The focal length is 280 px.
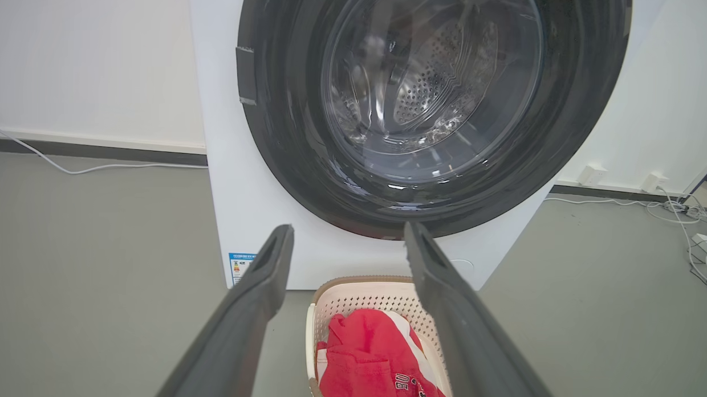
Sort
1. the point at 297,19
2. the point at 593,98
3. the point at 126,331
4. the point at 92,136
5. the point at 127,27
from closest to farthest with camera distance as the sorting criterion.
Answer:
the point at 297,19 → the point at 593,98 → the point at 126,331 → the point at 127,27 → the point at 92,136

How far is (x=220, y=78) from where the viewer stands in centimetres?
33.7

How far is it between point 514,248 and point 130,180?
1.21 meters

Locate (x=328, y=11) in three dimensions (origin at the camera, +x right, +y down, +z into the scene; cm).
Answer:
(-2.9, -21.4, 30.9)

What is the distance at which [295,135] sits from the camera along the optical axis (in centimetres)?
37.7

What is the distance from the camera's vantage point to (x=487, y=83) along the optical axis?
41.5 centimetres

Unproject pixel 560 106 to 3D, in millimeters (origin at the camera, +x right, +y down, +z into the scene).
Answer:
(293, -131, 386)

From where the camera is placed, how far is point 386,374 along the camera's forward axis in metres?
0.44

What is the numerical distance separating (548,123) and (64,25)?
3.769 feet

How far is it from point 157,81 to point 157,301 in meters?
0.66

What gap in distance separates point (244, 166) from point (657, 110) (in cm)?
137.7

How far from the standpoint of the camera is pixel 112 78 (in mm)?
804

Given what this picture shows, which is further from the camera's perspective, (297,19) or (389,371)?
(389,371)

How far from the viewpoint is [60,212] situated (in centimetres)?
70.6

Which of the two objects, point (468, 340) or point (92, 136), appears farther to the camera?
point (92, 136)

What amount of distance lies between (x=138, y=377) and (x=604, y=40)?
33.50 inches

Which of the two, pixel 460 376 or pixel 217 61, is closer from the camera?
pixel 460 376

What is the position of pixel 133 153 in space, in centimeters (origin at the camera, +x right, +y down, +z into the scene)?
(-76.2, -15.6, 94.2)

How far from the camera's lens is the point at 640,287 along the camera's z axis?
31.55 inches

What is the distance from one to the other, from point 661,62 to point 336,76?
45.22 inches

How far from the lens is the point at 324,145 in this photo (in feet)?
1.32

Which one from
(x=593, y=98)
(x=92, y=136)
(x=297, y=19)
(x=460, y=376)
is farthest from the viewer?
(x=92, y=136)

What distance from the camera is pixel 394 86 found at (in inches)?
16.07
